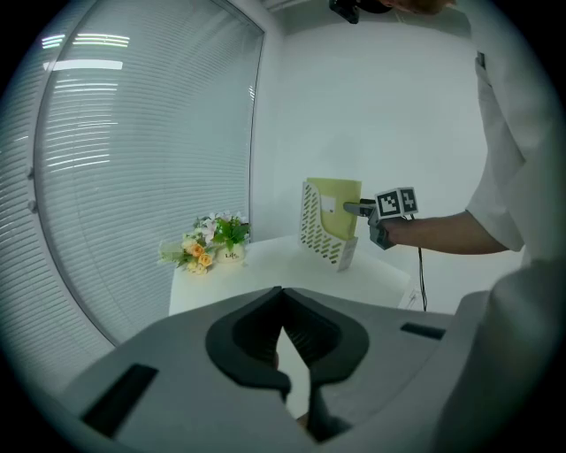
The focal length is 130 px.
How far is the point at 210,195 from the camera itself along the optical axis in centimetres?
69.8

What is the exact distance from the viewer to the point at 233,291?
35.4 centimetres

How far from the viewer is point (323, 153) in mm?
876

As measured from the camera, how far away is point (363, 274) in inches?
17.75

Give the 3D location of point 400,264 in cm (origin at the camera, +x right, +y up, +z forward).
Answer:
(82.8, -27.9, 74.6)

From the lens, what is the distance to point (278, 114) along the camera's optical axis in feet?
3.113

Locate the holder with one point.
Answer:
(320,237)

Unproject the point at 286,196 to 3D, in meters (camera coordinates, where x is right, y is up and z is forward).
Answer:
(0.025, 0.233, 1.096)

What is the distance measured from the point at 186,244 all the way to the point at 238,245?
0.181 metres

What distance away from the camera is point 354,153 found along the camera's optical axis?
2.542 ft

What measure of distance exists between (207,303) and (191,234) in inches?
9.44

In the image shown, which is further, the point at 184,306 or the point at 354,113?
the point at 354,113

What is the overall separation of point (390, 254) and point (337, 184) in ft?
2.432

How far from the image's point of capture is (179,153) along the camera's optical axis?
0.485m

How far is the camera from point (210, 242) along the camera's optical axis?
0.388 metres

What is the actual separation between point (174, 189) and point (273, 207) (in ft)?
2.582

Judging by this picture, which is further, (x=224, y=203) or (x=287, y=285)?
(x=224, y=203)

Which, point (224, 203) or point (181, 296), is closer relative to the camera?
point (181, 296)
